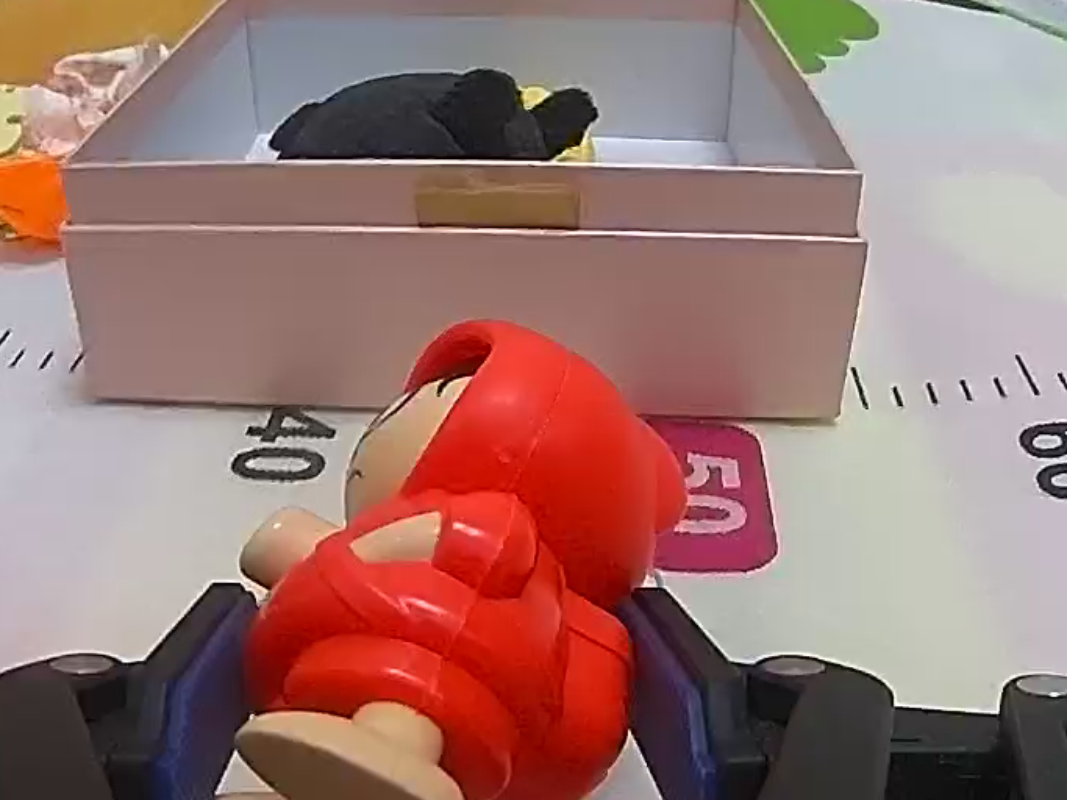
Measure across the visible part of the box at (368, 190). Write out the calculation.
Physical size ≈ 18.8 cm
Opposite edges: (65, 182), (857, 203)
Size in pixels = √((857 − 65)² + (203 − 182)²) = 792 px
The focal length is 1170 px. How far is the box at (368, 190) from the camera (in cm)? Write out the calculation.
Depth = focal length × physical size ÷ size in pixels = 1170 × 18.8 ÷ 792 = 27.8 cm
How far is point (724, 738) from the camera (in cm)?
9.5
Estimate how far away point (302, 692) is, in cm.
11.3
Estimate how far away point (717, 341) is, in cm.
27.0
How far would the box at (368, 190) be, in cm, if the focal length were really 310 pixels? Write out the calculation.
Depth = focal length × physical size ÷ size in pixels = 310 × 18.8 ÷ 792 = 7.4 cm
